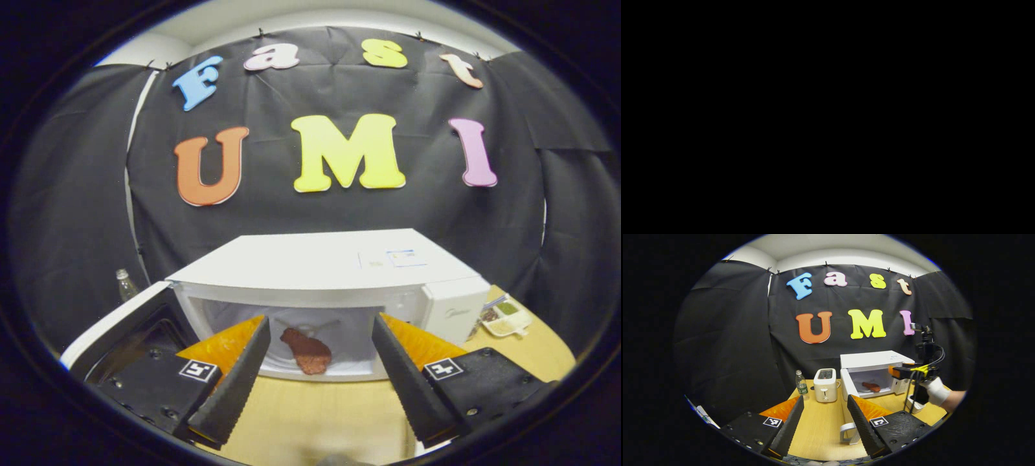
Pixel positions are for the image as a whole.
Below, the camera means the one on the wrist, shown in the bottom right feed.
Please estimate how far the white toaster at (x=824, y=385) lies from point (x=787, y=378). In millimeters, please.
around 549 millimeters
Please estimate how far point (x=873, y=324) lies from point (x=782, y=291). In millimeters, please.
around 918 millimeters
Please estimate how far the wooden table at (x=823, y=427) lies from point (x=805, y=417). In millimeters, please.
around 110 millimeters
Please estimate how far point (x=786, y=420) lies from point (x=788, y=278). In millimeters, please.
around 1163 millimeters
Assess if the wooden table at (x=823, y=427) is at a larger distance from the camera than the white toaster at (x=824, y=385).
no
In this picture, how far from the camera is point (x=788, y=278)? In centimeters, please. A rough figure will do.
around 72 centimeters
